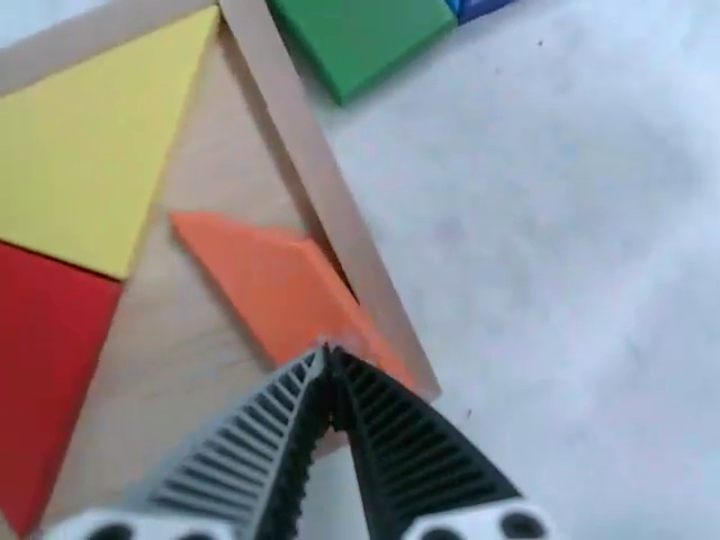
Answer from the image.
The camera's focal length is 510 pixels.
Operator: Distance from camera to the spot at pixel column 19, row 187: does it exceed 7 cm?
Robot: yes
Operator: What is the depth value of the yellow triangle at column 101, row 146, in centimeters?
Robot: about 11.7 cm
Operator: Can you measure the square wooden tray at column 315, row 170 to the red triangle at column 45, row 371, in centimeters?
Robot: about 8.0 cm
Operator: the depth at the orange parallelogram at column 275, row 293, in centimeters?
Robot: about 12.7 cm
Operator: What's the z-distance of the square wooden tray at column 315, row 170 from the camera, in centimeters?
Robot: about 12.5 cm
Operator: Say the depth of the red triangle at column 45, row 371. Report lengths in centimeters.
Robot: about 12.1 cm
